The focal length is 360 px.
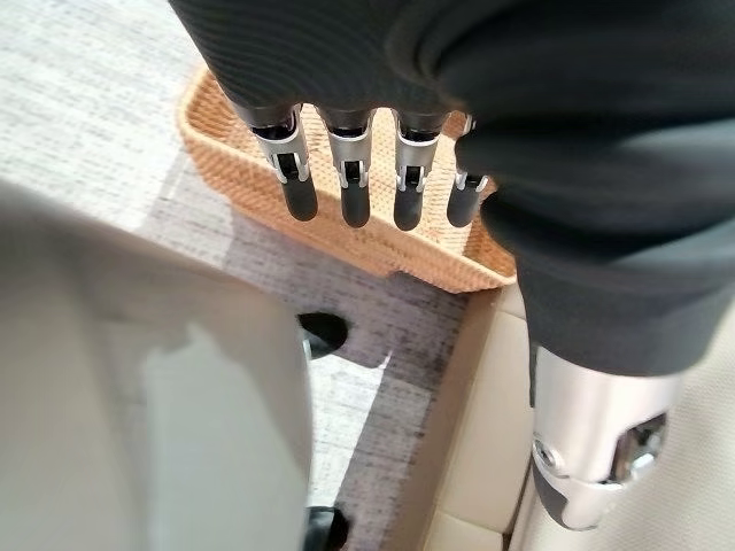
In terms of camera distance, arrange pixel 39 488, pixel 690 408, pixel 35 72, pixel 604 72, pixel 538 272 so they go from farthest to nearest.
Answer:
1. pixel 35 72
2. pixel 690 408
3. pixel 39 488
4. pixel 538 272
5. pixel 604 72

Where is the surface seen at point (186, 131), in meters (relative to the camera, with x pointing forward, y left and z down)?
(0.344, 0.179, -0.157)

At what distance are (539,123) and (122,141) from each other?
66.4 centimetres

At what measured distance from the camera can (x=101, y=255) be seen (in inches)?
6.32

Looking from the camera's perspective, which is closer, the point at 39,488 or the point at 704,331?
the point at 704,331

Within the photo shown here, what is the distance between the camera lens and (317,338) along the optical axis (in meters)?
0.548

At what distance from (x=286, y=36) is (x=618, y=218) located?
0.064 meters

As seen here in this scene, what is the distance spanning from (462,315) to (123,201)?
1.840ft

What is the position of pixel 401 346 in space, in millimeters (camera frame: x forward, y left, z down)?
(613, -42, 83)

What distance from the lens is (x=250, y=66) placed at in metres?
0.075

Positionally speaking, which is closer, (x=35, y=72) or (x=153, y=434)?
(x=153, y=434)

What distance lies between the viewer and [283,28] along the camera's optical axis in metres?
0.064

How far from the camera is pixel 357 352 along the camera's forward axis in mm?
593

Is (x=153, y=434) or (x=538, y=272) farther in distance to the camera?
(x=153, y=434)

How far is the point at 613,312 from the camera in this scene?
62 millimetres

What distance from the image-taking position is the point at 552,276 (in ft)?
0.212

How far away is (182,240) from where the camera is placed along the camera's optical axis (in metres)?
0.545

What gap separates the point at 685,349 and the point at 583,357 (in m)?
0.015

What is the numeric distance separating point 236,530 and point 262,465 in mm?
29

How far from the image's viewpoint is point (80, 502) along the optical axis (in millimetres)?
127

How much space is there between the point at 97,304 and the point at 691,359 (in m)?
0.189

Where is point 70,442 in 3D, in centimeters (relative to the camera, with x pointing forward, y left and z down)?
(12.8, 10.7, 5.1)

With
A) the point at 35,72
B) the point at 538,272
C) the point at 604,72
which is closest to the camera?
the point at 604,72
